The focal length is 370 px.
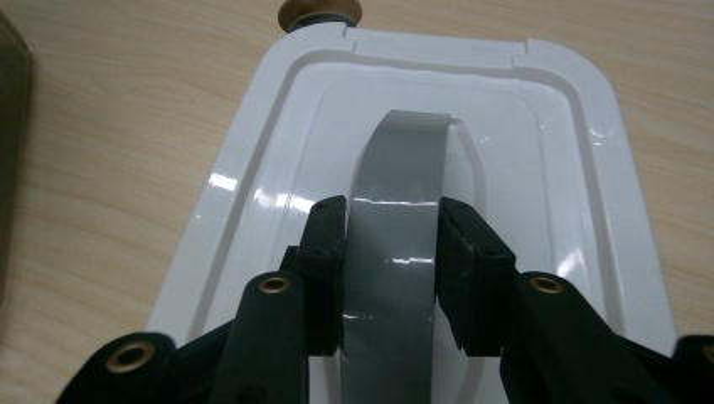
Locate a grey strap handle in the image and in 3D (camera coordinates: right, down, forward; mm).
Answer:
(403,159), at (12, -11, 95)

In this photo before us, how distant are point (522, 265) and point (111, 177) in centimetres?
17.8

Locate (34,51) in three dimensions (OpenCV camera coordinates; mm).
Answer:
(-181, -85, 205)

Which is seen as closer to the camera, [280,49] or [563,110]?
[563,110]

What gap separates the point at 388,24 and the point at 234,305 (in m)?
0.17

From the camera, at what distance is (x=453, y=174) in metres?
0.16

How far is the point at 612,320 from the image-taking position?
0.13m

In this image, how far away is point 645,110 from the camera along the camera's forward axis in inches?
6.88

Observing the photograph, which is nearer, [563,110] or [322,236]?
[322,236]

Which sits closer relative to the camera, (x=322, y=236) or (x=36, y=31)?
(x=322, y=236)

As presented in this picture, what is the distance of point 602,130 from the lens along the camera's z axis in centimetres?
16.8

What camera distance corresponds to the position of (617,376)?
1.85 inches

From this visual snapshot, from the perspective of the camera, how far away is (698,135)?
0.17m

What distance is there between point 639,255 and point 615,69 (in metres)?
0.10

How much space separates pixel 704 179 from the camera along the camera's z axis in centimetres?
15.6

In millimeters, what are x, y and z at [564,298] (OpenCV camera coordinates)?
(37, 17, 64)

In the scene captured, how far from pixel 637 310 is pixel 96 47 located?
28.6cm

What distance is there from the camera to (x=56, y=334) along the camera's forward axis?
5.17 inches
